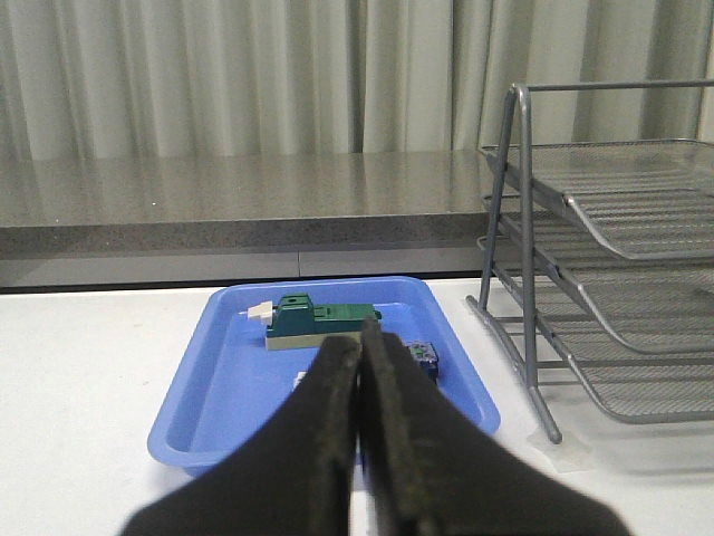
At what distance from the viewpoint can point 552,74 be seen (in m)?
1.308

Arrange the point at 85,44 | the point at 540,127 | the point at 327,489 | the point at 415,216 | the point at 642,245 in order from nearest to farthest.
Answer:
the point at 327,489
the point at 642,245
the point at 415,216
the point at 85,44
the point at 540,127

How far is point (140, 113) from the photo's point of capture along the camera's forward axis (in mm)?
1307

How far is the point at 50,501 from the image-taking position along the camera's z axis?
38.7 cm

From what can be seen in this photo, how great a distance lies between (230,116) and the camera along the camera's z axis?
4.208 ft

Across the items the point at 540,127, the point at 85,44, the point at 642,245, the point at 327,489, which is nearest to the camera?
the point at 327,489

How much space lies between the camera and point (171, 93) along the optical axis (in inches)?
50.77

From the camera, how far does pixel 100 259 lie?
74.3 centimetres

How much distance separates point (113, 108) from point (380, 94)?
24.64 inches

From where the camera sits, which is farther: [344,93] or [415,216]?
[344,93]

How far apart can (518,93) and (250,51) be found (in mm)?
944

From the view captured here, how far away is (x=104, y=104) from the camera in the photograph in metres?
1.271

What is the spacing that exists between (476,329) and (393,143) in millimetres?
805

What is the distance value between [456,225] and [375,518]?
0.674 m

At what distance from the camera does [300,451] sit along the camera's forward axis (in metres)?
0.073

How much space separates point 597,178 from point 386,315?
28.7 centimetres

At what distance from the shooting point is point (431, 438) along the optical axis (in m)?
0.074

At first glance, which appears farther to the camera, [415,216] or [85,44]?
[85,44]

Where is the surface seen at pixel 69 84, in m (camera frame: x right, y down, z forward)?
(-0.668, -0.368, 1.279)

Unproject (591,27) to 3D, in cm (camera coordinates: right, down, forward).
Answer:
(53.8, -49.6, 126.9)

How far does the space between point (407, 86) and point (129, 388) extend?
3.177ft

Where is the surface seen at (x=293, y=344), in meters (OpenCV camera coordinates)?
(-0.067, 0.106, 0.575)

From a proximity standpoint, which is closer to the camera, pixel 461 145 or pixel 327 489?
pixel 327 489
